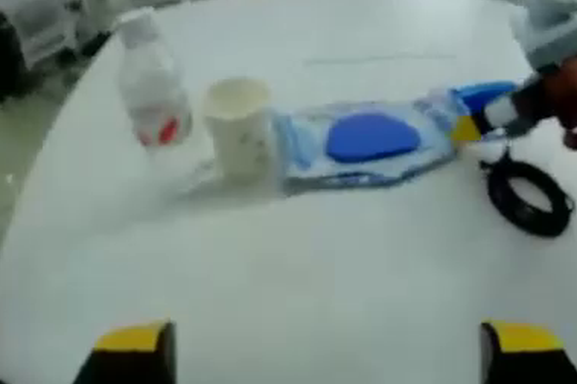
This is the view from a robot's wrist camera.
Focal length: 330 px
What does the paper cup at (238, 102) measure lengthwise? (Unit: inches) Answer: 3.9in
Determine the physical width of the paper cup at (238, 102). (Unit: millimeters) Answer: 52mm
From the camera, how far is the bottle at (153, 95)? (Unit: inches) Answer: 8.7in
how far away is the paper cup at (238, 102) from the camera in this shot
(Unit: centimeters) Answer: 27.6cm
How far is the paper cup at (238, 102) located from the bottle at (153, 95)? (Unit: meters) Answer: 0.079m
